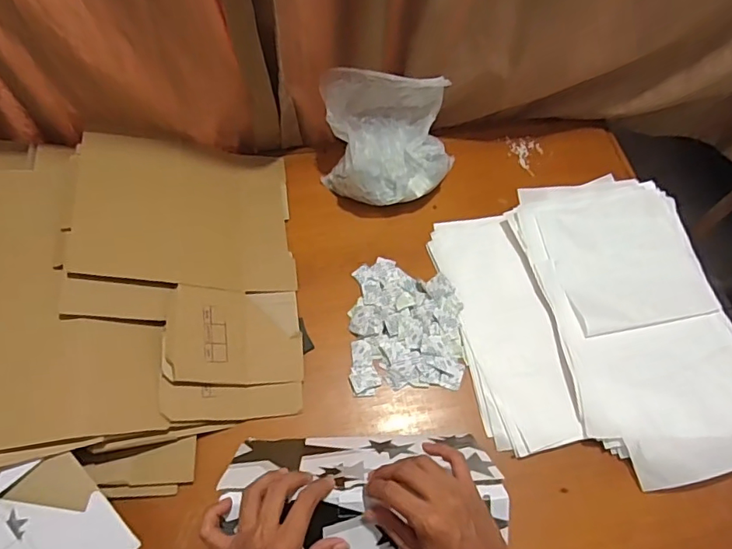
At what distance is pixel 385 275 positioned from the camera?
79.5 cm

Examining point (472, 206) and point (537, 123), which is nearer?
point (472, 206)

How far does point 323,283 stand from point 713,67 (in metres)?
0.713

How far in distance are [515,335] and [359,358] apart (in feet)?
0.756

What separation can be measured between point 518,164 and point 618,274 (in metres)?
0.261

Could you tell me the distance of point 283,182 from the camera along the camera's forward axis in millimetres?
876

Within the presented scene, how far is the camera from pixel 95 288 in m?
0.660

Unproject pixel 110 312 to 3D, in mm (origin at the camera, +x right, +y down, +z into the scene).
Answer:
(-332, 49, 658)

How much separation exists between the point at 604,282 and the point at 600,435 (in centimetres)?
23.8

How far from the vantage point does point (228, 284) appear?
0.746m

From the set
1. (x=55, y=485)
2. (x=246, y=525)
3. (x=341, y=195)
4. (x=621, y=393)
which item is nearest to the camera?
(x=246, y=525)

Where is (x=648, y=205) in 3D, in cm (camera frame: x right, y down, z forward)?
(45.1, -11.0, 83.5)

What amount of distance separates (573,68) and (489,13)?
7.46 inches

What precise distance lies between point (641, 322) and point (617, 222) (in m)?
0.166

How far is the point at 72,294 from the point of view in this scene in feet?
2.122

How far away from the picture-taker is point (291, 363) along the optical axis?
725 mm

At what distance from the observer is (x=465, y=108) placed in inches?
33.73

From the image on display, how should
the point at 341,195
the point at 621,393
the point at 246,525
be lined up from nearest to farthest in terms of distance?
the point at 246,525, the point at 621,393, the point at 341,195

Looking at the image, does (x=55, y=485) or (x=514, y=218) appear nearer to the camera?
(x=55, y=485)

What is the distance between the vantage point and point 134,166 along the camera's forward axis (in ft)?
2.522

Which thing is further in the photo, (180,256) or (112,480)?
(180,256)

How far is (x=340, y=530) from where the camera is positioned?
1.614 ft

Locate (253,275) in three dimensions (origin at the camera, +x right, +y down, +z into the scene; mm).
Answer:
(-170, 2, 775)
